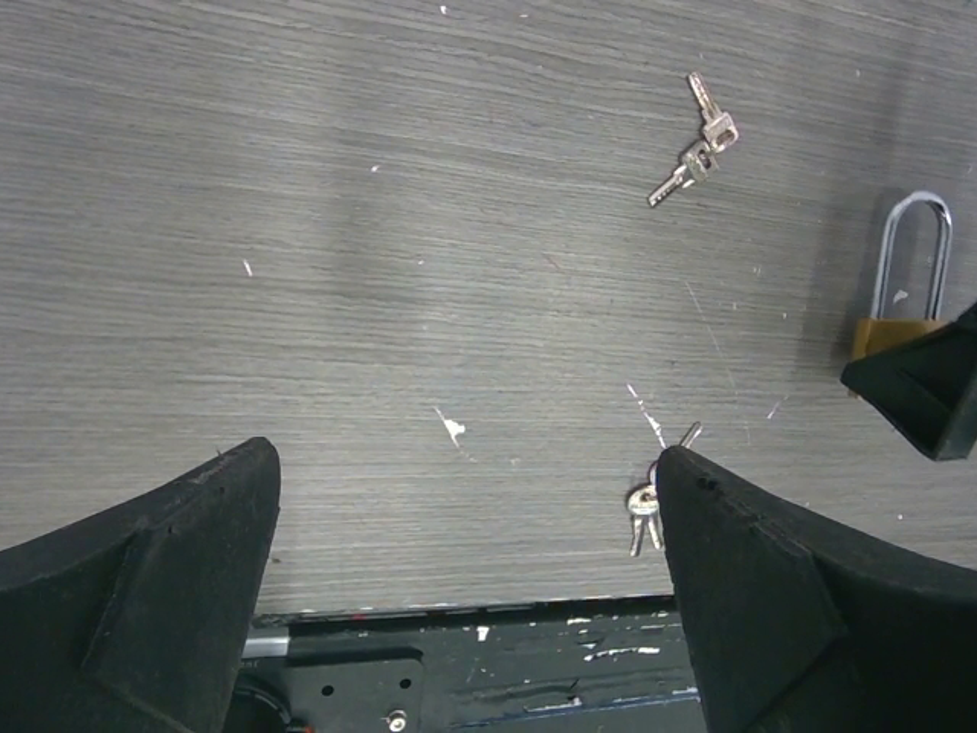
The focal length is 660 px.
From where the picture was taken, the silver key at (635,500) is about 0.368 metres away.
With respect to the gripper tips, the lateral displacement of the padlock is 0.228 metres to the right.
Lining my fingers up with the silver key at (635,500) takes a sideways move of 0.092 metres to the right.
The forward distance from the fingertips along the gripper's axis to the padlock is 0.167 metres.
